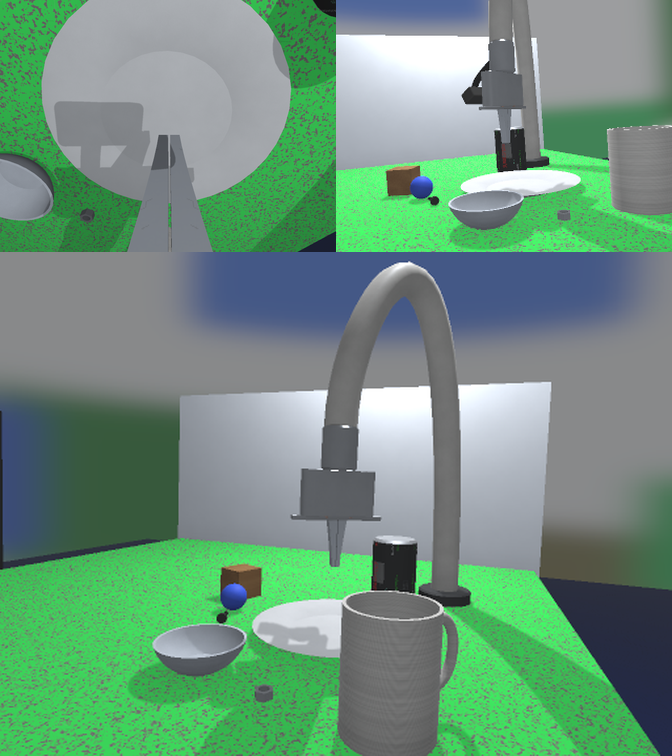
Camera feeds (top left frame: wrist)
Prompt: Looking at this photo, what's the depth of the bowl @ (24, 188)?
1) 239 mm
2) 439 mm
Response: 1

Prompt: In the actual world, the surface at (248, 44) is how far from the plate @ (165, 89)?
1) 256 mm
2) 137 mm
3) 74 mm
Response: 3

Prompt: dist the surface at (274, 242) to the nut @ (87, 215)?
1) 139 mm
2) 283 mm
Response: 2

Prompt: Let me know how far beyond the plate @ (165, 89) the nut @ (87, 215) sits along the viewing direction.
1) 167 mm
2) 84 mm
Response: 2

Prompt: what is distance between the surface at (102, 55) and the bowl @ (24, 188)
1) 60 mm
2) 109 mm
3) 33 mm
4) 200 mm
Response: 4

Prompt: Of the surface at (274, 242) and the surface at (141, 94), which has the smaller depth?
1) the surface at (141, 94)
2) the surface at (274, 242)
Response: 1

